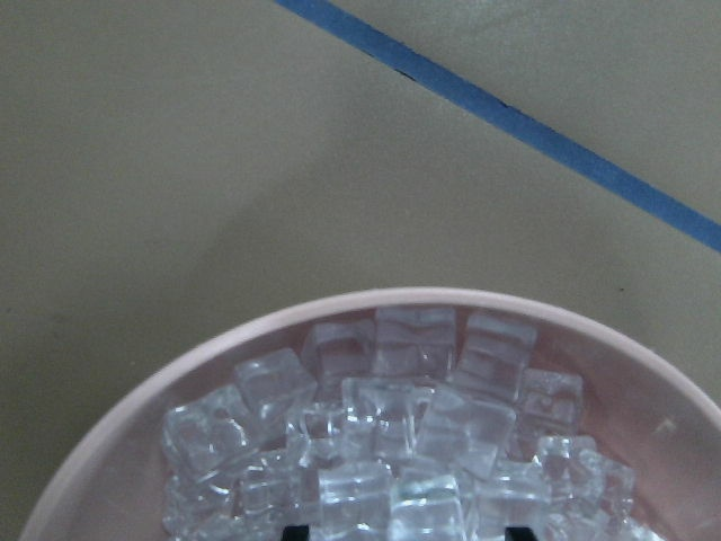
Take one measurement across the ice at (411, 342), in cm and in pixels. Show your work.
Physical size ≈ 2.4 cm
Edge pixels: (376, 341), (454, 344)
Size in pixels = √((454 − 376)² + (344 − 341)²) = 78 px
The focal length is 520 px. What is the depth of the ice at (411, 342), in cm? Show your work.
Distance = focal length × physical size ÷ size in pixels = 520 × 2.4 ÷ 78 = 16.0 cm
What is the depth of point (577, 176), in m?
0.213
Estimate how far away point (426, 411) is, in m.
0.157
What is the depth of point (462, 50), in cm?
20.5
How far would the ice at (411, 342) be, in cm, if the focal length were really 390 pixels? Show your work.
Distance = focal length × physical size ÷ size in pixels = 390 × 2.4 ÷ 78 = 12.0 cm
